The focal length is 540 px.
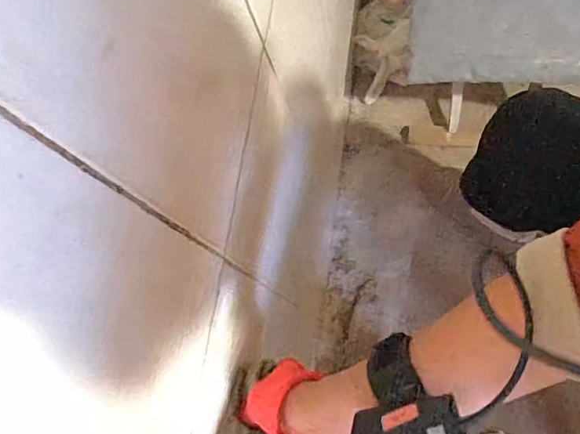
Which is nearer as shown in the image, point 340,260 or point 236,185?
point 236,185

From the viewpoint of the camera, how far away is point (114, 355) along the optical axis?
0.308 m

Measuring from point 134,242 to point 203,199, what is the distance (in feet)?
0.317

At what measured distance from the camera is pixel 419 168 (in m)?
1.021

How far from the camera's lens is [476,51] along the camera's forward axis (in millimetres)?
753

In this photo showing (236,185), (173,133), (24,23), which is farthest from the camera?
(236,185)

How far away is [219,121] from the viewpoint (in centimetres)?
42.1

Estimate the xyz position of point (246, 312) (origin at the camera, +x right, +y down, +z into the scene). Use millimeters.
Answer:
(-38, 89, 518)

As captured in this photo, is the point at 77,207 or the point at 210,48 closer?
the point at 77,207

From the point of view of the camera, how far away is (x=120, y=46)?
281mm

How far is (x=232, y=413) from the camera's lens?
1.634 feet

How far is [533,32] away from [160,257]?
2.168 ft

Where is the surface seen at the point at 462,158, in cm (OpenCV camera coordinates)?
(33.4, -11.2, 99.5)

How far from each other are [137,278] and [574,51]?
69.9 cm

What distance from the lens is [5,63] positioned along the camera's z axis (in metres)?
0.209

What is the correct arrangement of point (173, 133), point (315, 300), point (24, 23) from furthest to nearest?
point (315, 300) → point (173, 133) → point (24, 23)

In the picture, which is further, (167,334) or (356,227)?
(356,227)

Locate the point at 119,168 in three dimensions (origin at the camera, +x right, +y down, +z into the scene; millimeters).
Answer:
(-84, -25, 287)

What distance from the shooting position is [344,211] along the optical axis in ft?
3.414

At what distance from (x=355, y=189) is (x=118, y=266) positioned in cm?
77.3

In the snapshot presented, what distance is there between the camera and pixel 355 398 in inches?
15.42

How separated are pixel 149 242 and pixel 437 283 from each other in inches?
29.71

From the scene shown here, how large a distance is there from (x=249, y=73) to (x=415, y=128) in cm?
65.7
